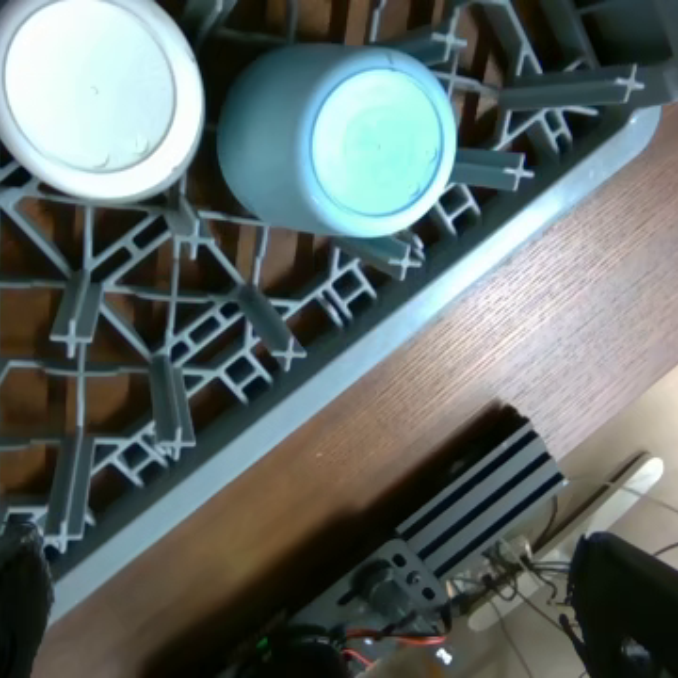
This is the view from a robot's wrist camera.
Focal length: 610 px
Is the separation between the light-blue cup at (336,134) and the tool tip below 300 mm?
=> yes
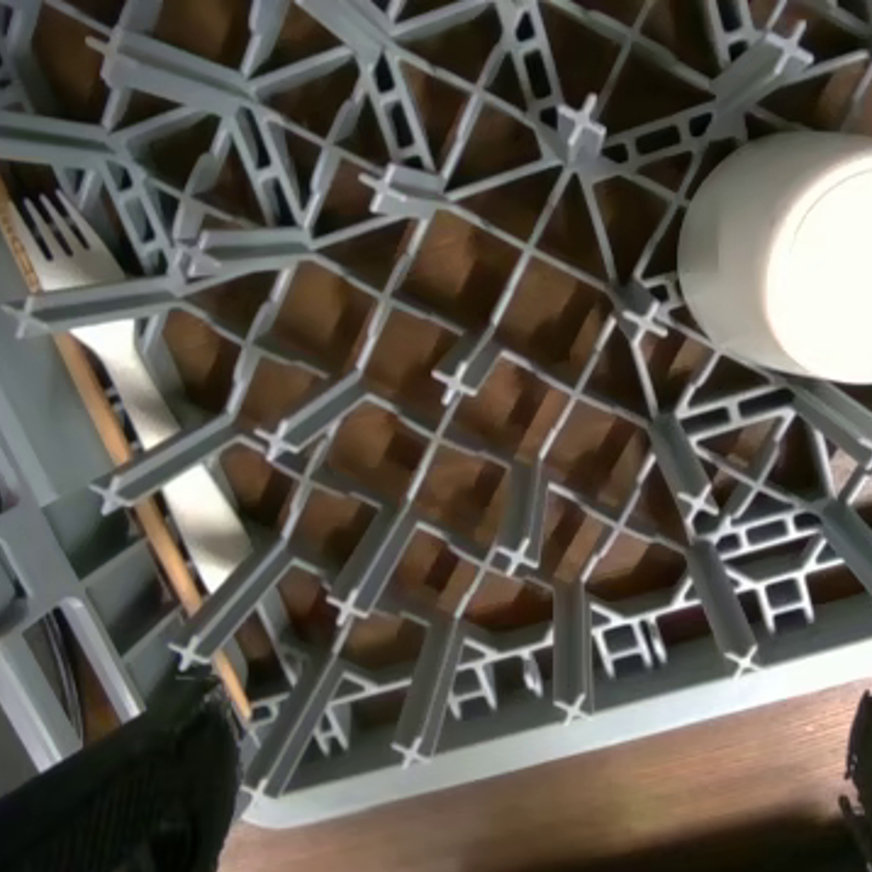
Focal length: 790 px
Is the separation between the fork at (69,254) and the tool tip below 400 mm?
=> yes
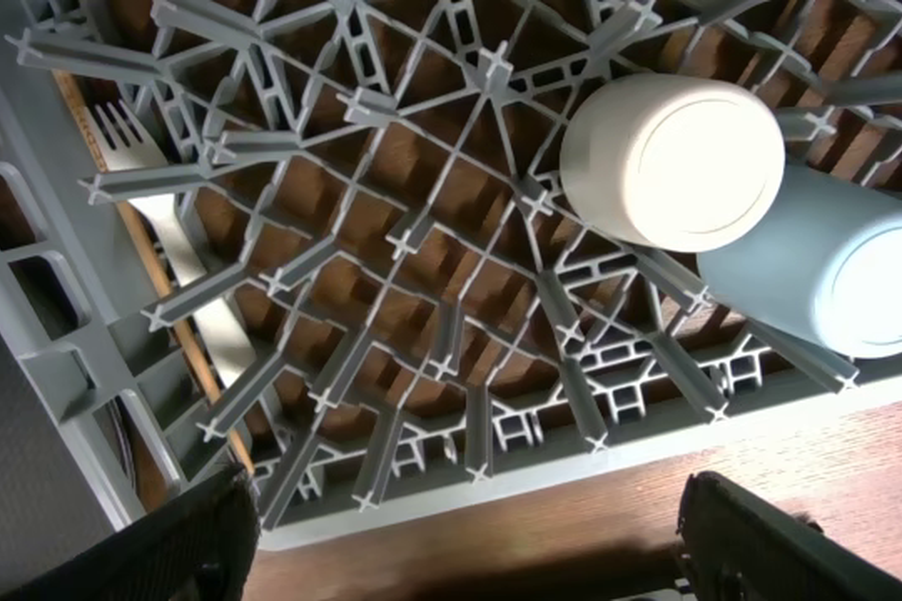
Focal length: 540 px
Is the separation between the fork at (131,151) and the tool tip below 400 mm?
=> yes
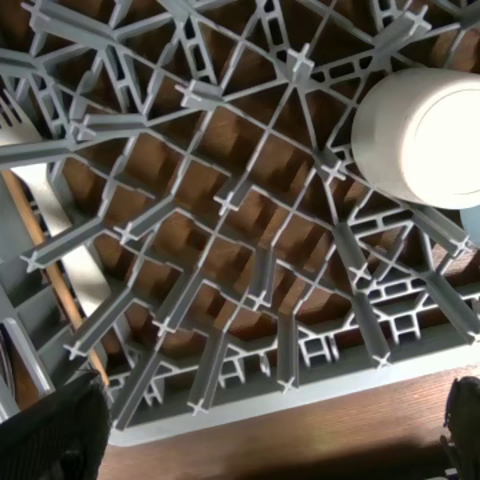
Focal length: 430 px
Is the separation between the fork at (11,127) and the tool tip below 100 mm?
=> no
